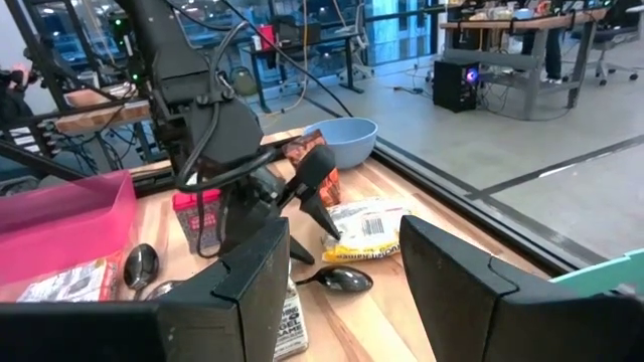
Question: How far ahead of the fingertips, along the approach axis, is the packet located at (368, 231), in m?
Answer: About 0.276 meters.

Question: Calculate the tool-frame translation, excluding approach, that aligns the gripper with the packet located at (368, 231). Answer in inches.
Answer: 2.0 inches right, 6.2 inches down.

